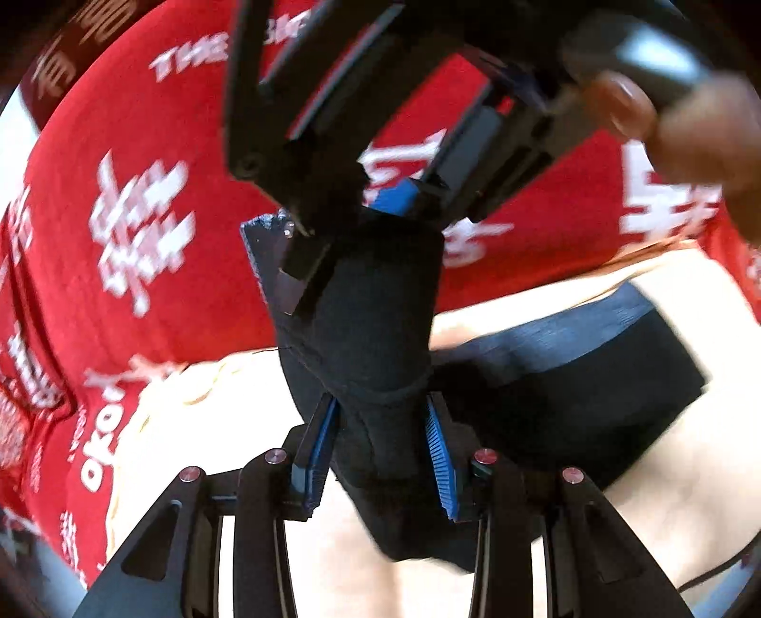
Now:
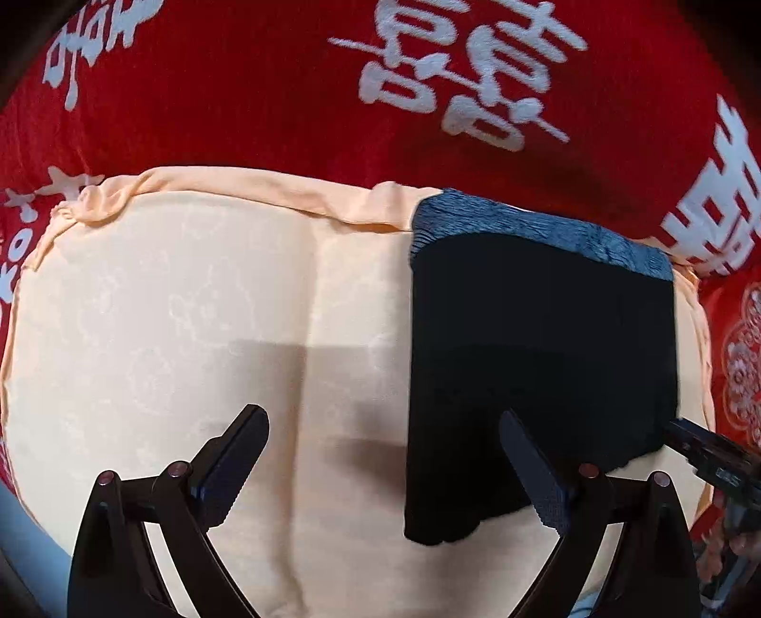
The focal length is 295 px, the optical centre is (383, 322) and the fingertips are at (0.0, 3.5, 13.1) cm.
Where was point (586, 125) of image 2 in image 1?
[516, 209]
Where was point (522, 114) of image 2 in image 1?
[465, 233]
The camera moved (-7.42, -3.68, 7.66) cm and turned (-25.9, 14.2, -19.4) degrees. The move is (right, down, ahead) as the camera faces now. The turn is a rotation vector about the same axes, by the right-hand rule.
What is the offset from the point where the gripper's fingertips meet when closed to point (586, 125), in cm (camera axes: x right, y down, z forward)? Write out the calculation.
Match in image 1: (516, 209)
Lens distortion: too large to triangulate
Depth by eye: about 14.1 cm
Right of the camera: about 15.1 cm
Down from the camera: about -14.6 cm
Offset = (right, down, depth) - fingertips = (15.1, -14.6, 14.1) - (0.0, 3.5, 13.1) = (15.1, -18.1, 1.0) cm
If I closed now, would that point be between the fingertips? no
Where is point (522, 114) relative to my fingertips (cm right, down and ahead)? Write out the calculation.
Match in image 1: (465, 233)
Lens distortion: too large to triangulate
Depth by eye: about 15.0 cm
Right of the camera: about 9.8 cm
Down from the camera: about -14.6 cm
Offset = (right, down, depth) - fingertips = (9.8, -14.6, 15.0) - (0.0, 3.5, 13.1) = (9.8, -18.1, 1.9) cm
If I closed now, would that point be between the fingertips? no
